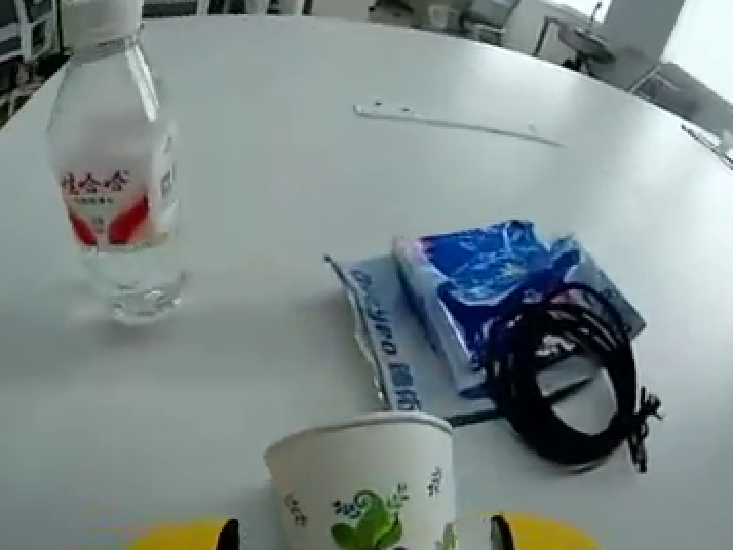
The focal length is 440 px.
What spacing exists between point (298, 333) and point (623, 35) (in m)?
3.315

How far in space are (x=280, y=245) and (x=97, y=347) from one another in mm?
137

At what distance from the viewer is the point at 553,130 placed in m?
0.592

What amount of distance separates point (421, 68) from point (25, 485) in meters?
0.740

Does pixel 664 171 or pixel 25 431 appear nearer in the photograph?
pixel 25 431

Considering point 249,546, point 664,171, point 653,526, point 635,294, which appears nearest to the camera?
point 249,546

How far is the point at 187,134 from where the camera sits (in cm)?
38.5

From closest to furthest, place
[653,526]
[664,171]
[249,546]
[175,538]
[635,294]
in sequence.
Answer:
[175,538] → [249,546] → [653,526] → [635,294] → [664,171]

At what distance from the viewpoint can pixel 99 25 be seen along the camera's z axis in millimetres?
118

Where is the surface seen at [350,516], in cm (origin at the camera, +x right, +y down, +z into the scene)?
(-0.5, 7.5, 12.1)

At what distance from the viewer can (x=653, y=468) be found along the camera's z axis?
0.687 ft

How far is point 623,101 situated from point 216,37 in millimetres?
1046

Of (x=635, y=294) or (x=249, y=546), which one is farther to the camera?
(x=635, y=294)

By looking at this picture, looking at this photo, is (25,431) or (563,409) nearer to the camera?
(25,431)

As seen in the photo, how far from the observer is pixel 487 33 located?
2.580m

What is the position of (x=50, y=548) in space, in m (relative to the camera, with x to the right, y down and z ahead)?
(-0.143, 0.116, 0.125)

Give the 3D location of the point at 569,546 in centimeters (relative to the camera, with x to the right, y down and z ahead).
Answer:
(4.2, 5.4, 6.8)

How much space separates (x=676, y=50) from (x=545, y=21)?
1024 millimetres

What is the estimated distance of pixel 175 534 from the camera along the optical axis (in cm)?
8.3

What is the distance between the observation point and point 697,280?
0.389 metres

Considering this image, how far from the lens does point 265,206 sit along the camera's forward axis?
31.8 cm

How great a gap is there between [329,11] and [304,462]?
124.92 inches

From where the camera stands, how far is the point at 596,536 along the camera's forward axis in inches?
6.90
